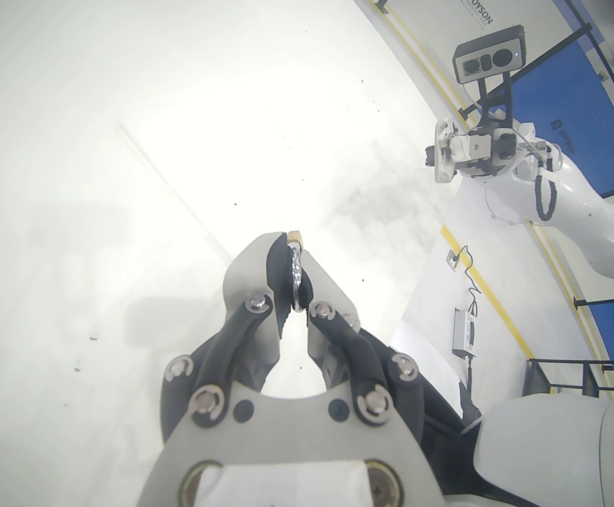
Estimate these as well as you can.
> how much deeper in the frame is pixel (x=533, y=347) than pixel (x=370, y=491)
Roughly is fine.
roughly 188 cm
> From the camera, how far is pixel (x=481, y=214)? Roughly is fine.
roughly 202 cm
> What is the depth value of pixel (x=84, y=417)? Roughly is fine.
roughly 15 cm
